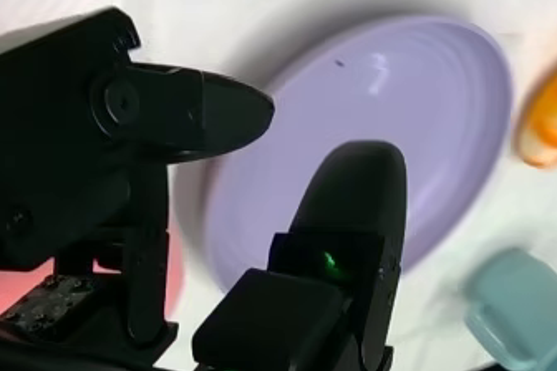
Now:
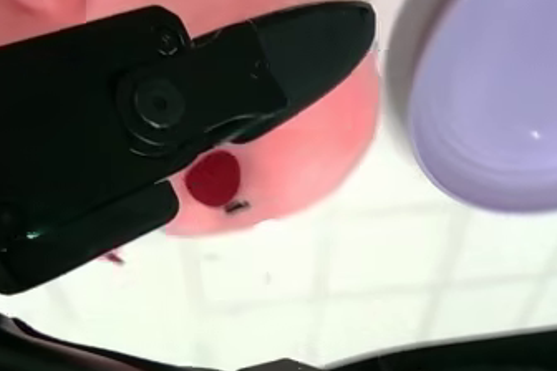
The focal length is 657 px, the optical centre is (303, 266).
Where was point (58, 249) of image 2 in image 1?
on the gripper
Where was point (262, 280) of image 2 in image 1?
out of view
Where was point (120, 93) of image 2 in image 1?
on the gripper
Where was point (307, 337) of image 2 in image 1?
out of view
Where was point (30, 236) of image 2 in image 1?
on the gripper
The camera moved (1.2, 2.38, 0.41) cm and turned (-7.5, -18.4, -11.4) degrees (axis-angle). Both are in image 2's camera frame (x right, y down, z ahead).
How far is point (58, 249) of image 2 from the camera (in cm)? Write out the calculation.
Match in image 1: it moves with the camera, so can't triangulate
Estimated depth ≈ 7.9 cm
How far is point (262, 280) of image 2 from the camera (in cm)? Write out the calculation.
Match in image 1: out of view, so can't triangulate
Estimated depth ≈ 46.0 cm
